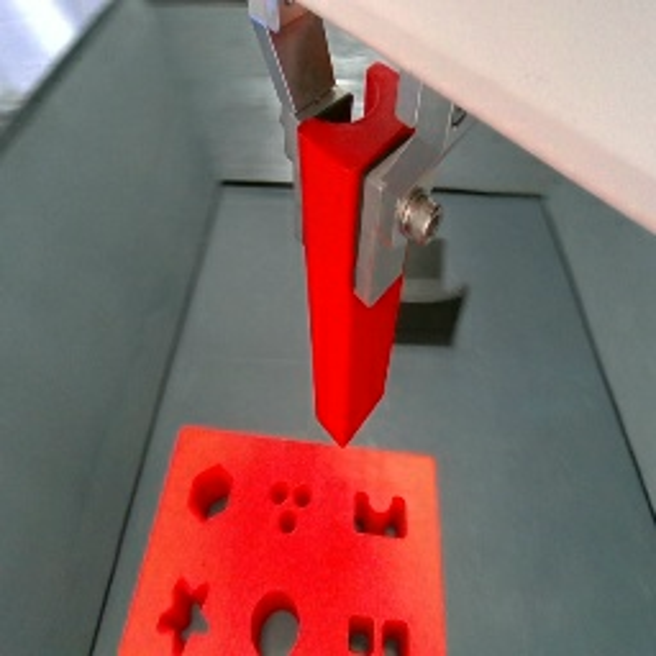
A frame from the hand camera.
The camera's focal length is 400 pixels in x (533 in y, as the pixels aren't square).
the spot at pixel <470, 565> range from camera (cm): 36
range to the spot at pixel <603, 357> (cm): 46
farthest of the spot at pixel <421, 503> and the spot at pixel <257, 90>: spot at pixel <257, 90>
the spot at pixel <467, 567> distance from lens (cm): 36
lens-to-spot at pixel <490, 470> distance (cm): 40
dist the spot at pixel <603, 357> to the spot at pixel <490, 470> (cm): 18
camera depth of the spot at pixel <418, 444> (cm): 41
